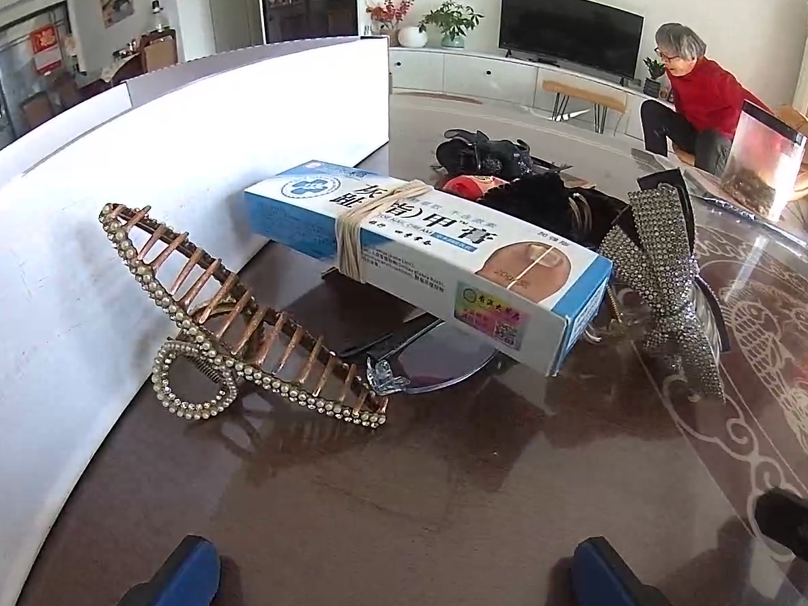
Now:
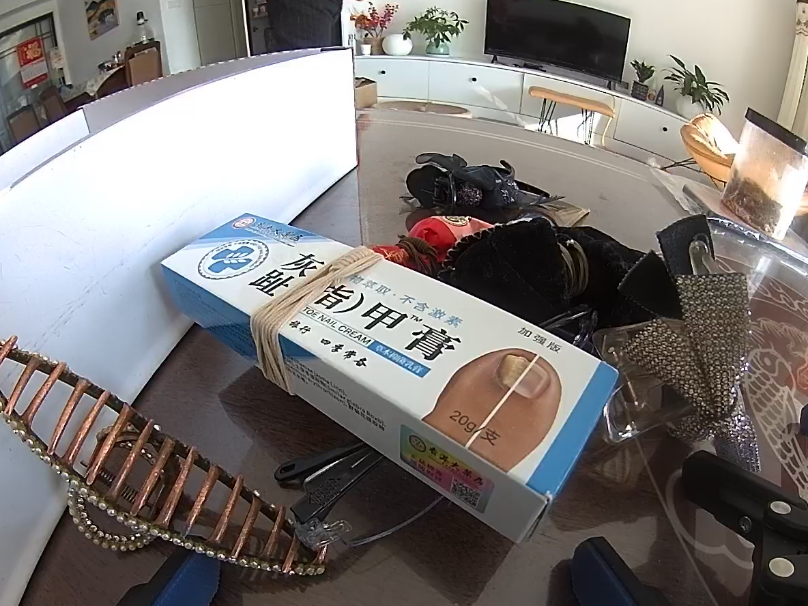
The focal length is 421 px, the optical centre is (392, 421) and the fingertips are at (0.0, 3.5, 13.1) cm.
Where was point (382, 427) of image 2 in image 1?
[442, 289]
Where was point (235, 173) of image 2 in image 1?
[295, 132]
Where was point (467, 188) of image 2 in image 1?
[489, 158]
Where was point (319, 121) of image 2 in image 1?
[359, 98]
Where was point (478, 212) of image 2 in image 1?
[499, 177]
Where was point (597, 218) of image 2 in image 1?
[601, 188]
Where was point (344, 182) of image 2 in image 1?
[378, 154]
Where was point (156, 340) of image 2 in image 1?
[228, 260]
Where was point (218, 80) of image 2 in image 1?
[273, 58]
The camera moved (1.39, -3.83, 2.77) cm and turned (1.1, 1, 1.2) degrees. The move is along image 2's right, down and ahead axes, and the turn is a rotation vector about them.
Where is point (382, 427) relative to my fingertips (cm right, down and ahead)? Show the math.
In image 1: (442, 289)
Lens distortion: small
Without the rotation = (442, 289) rotated by (-1.1, -1, -1.2) degrees = (432, 297)
Parallax in y = 297 - 427 = -130 px
Pixels from centre = 297 - 421 = -124 px
Depth = (focal length × move down - pixels from centre × move ahead) / parallax = (421 × (-3.83) - (-124) × 2.77) / (-130) = (-1612.43 - (-343.48)) / (-130) = -1268.95 / (-130) = 9.8 cm
Right of the camera = (x - centre x) × depth / focal length = (382 - 392) × 9.8 / 421 = -0.2 cm
Down from the camera = (y - centre y) × depth / focal length = (427 - 421) × 9.8 / 421 = 0.1 cm
Offset = (right, down, depth) - fingertips = (-0.2, 0.1, 9.8) - (0.0, 3.5, 13.1) = (-0.2, -3.4, -3.3) cm
Would the fingertips close on that exact spot? no
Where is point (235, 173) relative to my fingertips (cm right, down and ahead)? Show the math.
In image 1: (295, 132)
Lens distortion: too large to triangulate
Estimated depth ≈ 16.4 cm
Right of the camera ≈ -7.4 cm
Down from the camera ≈ -11.7 cm
Offset = (right, down, depth) - fingertips = (-7.4, -11.7, 16.4) - (0.0, 3.5, 13.1) = (-7.4, -15.2, 3.3) cm
Would the fingertips close on that exact spot? no
